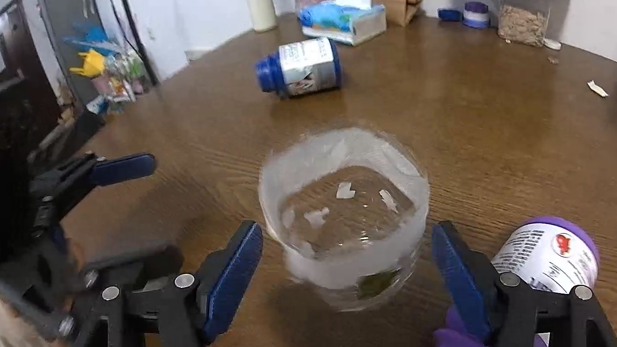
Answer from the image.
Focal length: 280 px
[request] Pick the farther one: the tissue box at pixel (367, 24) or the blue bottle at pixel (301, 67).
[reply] The tissue box.
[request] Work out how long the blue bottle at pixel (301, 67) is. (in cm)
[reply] Around 10 centimetres.
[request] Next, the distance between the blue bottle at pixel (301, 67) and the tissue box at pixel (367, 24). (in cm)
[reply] Around 21 centimetres.
